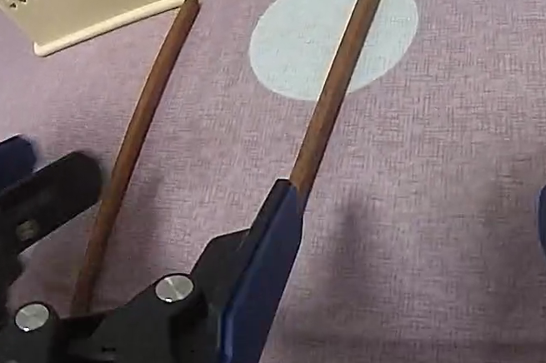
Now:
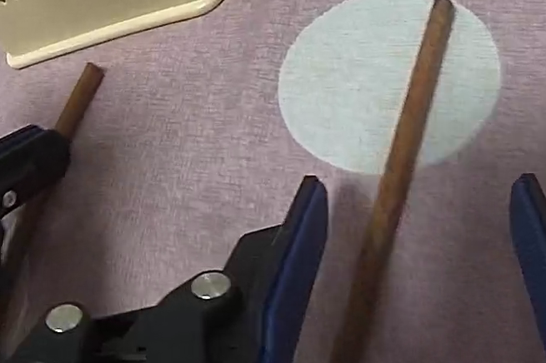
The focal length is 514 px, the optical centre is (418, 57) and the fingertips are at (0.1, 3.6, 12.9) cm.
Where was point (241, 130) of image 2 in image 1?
[219, 76]
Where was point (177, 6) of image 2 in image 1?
out of view
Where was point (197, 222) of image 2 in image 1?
[182, 148]
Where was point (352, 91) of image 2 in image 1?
[305, 45]
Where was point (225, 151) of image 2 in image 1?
[207, 92]
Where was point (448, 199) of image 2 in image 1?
[367, 110]
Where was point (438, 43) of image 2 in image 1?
[371, 4]
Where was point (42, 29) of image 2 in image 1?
[66, 19]
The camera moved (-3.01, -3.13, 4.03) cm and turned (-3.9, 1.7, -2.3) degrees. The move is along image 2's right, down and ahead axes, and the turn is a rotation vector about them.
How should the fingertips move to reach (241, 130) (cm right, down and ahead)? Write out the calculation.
Match in image 1: (219, 76)
Lens distortion: small
Without the rotation = (219, 76) rotated by (3.9, -1.7, 2.3) degrees = (201, 33)
Disparity in y = 33 - 130 = -97 px
Pixels from centre = 33 - 57 = -24 px
Depth = (focal length × move down - pixels from centre × move ahead) / disparity = (514 × (-3.13) - (-24) × 4.03) / (-97) = (-1608.82 - (-96.72)) / (-97) = -1512.1 / (-97) = 15.6 cm
Right of the camera ≈ -5.7 cm
Down from the camera ≈ 2.3 cm
From the fingertips = (right, down, depth) - fingertips = (-5.7, 2.3, 15.6) - (0.1, 3.6, 12.9) = (-5.8, -1.3, 2.7) cm
Would the fingertips close on that exact spot? no
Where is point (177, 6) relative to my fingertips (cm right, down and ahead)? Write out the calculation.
Match in image 1: out of view, so can't triangulate
Depth by eye ≈ 18.7 cm
Right of the camera ≈ -9.5 cm
Down from the camera ≈ -2.0 cm
From the fingertips = (right, down, depth) - fingertips = (-9.5, -2.0, 18.7) - (0.1, 3.6, 12.9) = (-9.6, -5.6, 5.8) cm
Would the fingertips close on that exact spot? no
